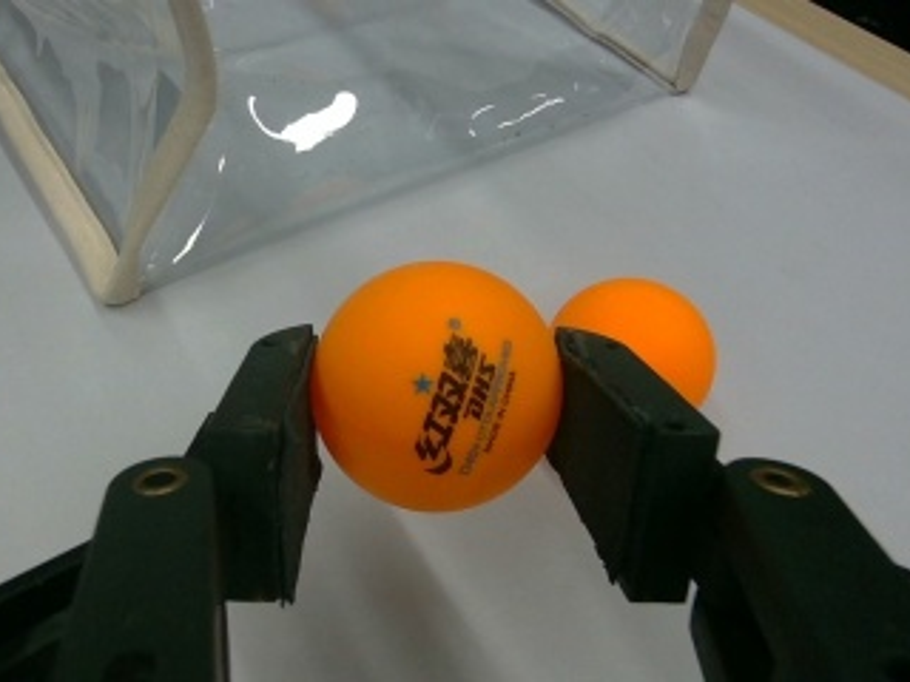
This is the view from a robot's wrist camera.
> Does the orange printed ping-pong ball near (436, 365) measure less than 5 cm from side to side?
yes
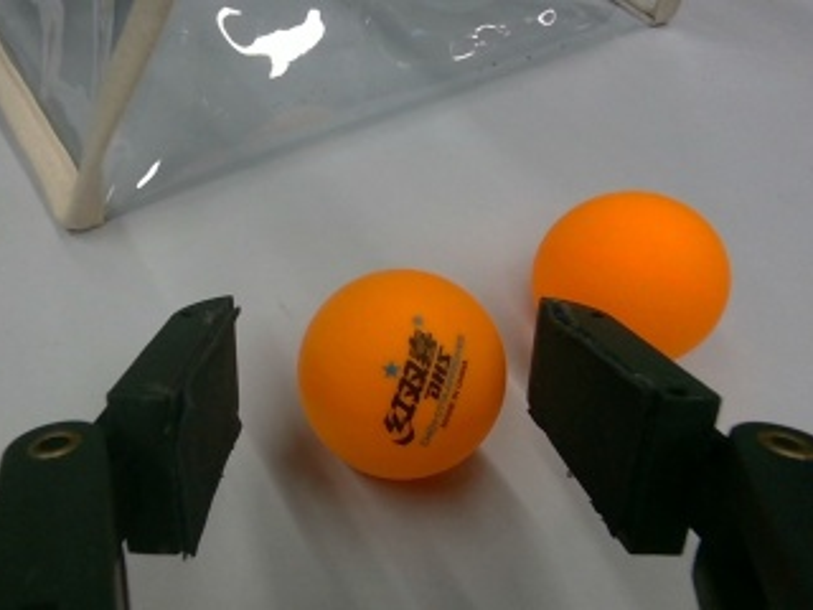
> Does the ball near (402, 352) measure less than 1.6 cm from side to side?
no
